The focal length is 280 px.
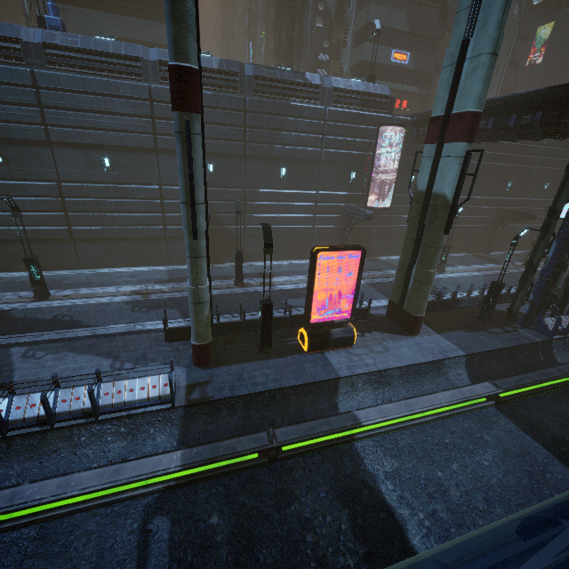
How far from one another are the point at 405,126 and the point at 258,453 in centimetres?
2490

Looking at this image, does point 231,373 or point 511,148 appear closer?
point 231,373

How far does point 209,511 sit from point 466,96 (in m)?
16.7

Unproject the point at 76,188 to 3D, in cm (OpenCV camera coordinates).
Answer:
(-1359, -623, 1855)

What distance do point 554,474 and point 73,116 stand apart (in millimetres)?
28312

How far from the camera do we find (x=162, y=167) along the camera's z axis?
64.6 feet

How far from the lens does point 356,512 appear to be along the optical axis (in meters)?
8.14

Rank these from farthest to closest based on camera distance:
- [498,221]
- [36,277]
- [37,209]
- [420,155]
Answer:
[498,221] > [420,155] > [37,209] > [36,277]

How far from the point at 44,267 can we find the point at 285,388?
1979 centimetres

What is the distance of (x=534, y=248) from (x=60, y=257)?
29866 mm

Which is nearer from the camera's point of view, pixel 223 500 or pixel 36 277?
pixel 223 500

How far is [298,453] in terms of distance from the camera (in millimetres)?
9539

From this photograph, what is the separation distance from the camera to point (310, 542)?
292 inches

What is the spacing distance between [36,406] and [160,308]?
764 centimetres

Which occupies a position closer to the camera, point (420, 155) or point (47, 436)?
point (47, 436)

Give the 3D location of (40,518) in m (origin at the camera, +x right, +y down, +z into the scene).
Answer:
(-6.37, 6.11, 7.42)

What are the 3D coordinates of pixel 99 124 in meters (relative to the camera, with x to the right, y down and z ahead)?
(-11.47, -9.93, 17.61)

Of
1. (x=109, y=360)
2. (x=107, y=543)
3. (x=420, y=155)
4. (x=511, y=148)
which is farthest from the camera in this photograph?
(x=511, y=148)

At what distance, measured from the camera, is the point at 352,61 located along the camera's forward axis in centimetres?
3114

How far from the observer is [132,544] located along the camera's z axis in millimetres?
7180

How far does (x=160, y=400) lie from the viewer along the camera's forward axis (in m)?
9.84

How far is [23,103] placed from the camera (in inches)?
641

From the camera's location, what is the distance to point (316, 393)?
1137 cm
